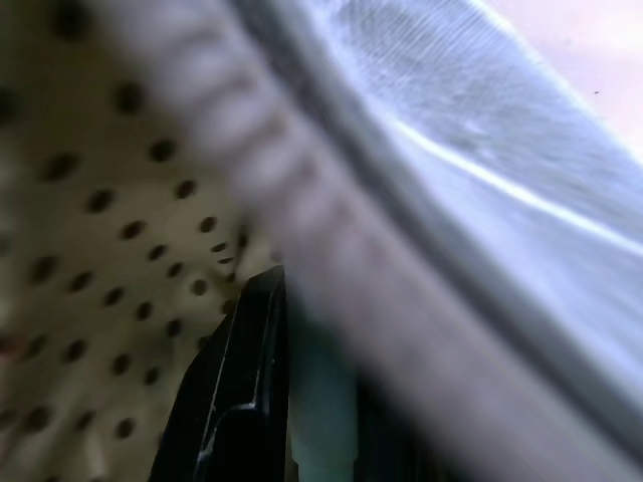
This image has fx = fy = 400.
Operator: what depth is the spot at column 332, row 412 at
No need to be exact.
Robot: Somewhere near 68 mm.
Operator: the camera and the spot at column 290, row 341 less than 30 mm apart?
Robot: No.
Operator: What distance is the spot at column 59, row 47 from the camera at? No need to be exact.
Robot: Looks like 63 mm.
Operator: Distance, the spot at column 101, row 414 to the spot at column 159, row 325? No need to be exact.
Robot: Approximately 20 mm.
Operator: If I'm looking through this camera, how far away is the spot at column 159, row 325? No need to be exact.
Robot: Roughly 88 mm from the viewpoint.
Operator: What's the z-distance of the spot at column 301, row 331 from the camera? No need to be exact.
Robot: Its depth is about 75 mm.
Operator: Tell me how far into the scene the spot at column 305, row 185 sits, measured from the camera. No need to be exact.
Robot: 97 mm or so.
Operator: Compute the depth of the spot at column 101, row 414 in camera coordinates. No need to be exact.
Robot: Approximately 78 mm.
